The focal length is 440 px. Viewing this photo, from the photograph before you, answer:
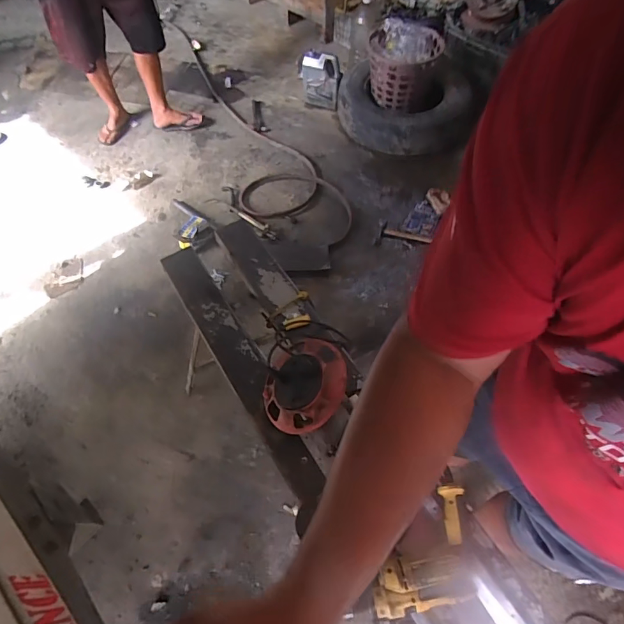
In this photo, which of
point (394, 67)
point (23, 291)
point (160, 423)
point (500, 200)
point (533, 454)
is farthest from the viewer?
point (394, 67)

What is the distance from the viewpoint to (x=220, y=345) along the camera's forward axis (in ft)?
3.419

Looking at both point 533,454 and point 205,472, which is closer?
point 533,454

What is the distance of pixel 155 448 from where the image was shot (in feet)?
4.565

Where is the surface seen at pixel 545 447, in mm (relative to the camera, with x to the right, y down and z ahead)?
(219, 127, 409)

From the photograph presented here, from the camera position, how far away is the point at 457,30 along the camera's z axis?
2.374 meters

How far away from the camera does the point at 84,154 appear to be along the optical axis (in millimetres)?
2066

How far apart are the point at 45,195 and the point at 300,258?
1.164 meters

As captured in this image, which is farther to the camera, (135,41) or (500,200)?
(135,41)

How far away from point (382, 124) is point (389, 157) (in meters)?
0.156

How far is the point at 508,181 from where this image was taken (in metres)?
0.251

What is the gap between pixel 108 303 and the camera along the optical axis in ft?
5.493

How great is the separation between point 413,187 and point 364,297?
80.0 centimetres

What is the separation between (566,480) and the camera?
394mm

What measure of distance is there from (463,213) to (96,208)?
196.6cm

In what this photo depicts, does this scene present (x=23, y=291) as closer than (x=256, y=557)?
No

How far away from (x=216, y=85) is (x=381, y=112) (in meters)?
0.910

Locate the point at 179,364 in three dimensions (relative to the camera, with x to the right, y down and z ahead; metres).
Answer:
(-0.468, 0.184, 1.541)

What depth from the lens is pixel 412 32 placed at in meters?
2.130

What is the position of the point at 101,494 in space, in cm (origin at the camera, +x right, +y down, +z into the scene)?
(-63.3, 54.9, 130.8)

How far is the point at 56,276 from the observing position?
1.737 m

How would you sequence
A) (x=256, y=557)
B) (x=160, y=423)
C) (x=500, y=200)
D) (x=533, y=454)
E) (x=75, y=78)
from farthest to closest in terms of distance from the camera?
(x=75, y=78) → (x=160, y=423) → (x=256, y=557) → (x=533, y=454) → (x=500, y=200)

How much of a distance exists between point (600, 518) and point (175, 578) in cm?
119.1
